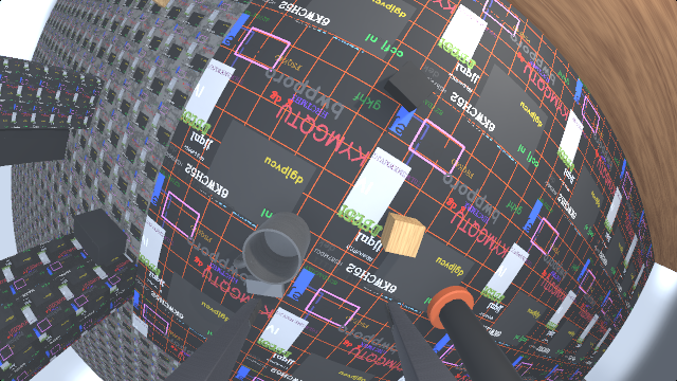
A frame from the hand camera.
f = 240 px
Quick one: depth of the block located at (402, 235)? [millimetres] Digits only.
318

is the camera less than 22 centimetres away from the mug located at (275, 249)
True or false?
False

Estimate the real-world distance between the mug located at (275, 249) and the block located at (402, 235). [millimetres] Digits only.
197

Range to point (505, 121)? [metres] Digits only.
0.335

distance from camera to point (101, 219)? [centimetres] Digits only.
103.6

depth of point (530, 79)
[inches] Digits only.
12.6

